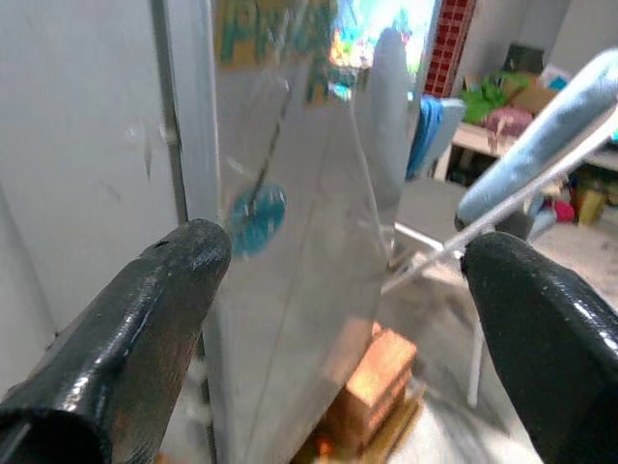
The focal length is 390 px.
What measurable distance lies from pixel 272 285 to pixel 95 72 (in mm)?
250

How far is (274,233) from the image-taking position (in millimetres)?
384

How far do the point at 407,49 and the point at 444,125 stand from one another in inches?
28.50

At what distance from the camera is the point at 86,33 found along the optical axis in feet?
0.90

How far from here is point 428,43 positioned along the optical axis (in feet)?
1.99

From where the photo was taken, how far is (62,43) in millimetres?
300

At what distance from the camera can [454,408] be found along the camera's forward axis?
1.01 m

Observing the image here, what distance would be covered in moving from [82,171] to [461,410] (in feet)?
3.39

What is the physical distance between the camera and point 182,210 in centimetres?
31.8

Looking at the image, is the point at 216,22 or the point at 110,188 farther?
the point at 110,188

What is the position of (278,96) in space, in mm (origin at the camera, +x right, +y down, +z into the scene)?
(-22, -105, 316)

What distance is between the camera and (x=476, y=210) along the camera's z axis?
37.12 inches

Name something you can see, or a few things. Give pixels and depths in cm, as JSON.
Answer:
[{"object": "round blue sticker", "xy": [256, 218], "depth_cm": 34.7}]

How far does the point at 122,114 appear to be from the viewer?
0.947 feet

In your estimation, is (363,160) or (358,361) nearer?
(363,160)

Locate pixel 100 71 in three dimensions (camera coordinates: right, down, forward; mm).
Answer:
(-148, -112, 281)

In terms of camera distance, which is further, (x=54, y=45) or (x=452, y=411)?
(x=452, y=411)

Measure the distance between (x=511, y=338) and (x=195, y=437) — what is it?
540mm
